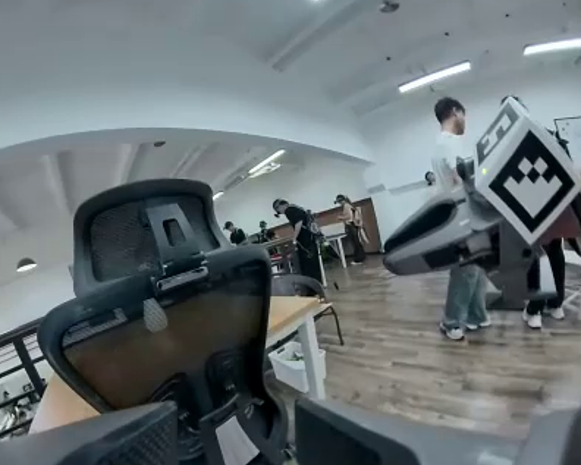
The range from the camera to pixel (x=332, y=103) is 4196 millimeters.
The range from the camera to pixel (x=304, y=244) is 2732 millimeters.
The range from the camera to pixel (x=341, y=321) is 2300 millimeters.
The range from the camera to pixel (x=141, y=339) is 300 millimeters.
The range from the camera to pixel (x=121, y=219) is 308 millimeters.
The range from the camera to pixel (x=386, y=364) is 1414 millimeters.
